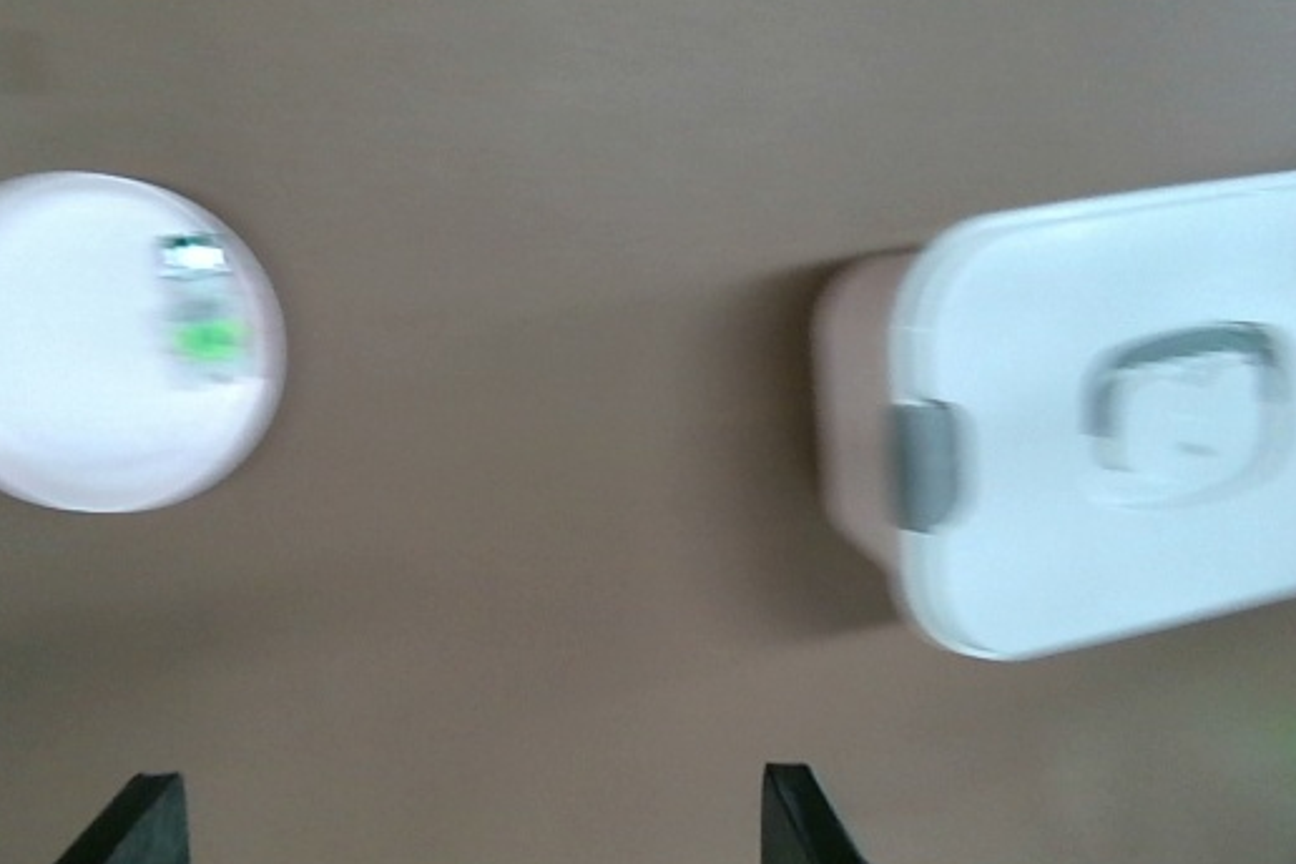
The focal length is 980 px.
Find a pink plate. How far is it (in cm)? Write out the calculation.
Pixel: (48, 372)
Endpoints: (89, 174), (89, 513)
Size in pixels = 513 - 174 = 339 px
True size ≈ 18.8 cm
Depth = focal length × true size / size in pixels = 980 × 18.8 / 339 = 54.3 cm
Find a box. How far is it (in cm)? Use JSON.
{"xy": [1116, 410], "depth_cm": 50.4}
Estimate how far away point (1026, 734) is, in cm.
72.8
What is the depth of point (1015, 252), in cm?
47.6
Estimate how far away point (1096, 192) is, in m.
0.653
